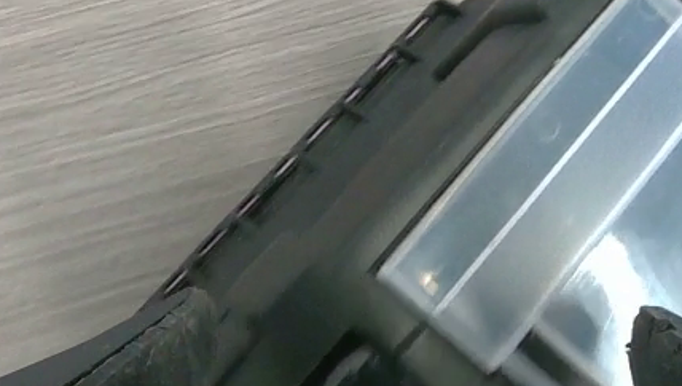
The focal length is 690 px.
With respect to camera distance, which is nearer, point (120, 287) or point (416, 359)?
point (416, 359)

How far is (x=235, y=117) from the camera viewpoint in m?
0.362

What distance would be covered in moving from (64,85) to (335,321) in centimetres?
25.7

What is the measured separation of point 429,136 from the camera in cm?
16.4

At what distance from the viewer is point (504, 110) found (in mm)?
162

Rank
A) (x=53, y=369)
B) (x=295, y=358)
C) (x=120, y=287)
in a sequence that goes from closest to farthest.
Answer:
(x=53, y=369) → (x=295, y=358) → (x=120, y=287)

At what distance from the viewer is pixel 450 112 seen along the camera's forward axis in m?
0.166

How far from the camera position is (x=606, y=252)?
158 millimetres

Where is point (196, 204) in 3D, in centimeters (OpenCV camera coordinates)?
(-7.0, 0.6, 35.5)

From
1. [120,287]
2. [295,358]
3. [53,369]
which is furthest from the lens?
[120,287]

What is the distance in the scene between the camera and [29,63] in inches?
14.06

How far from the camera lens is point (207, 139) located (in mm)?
359

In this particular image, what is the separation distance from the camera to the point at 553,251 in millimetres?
157

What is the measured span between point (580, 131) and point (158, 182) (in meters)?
0.243

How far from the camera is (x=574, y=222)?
0.158m

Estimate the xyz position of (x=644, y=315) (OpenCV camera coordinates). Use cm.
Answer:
(6.2, 2.5, 13.1)

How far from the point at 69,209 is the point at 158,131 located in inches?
2.20

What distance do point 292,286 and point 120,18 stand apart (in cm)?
25.5

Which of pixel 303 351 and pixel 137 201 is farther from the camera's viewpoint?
pixel 137 201

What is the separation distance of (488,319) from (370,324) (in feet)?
0.089

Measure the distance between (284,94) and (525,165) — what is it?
8.75 inches

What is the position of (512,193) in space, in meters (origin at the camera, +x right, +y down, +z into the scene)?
(0.041, 0.000, 0.158)

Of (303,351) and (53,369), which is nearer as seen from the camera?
(53,369)
